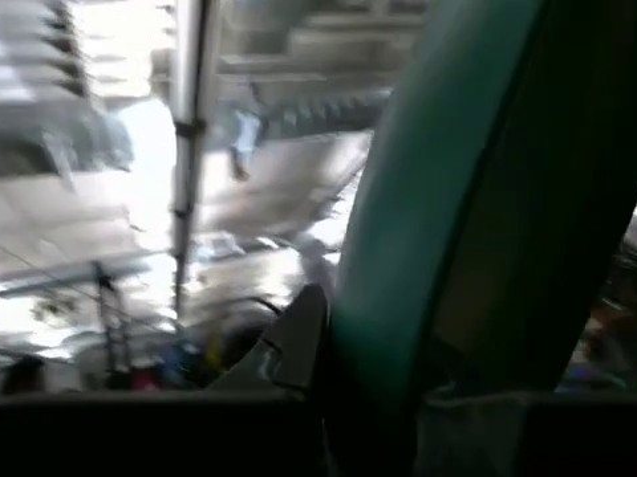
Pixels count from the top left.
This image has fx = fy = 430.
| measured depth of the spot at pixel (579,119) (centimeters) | 16.7 |
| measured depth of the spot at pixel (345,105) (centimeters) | 307.6 |
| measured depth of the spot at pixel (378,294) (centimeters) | 7.8 |
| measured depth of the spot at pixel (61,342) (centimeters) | 416.1 |
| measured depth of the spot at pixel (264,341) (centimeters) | 7.7 |
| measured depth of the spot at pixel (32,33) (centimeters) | 166.1 |
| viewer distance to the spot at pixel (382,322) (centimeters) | 7.5 |
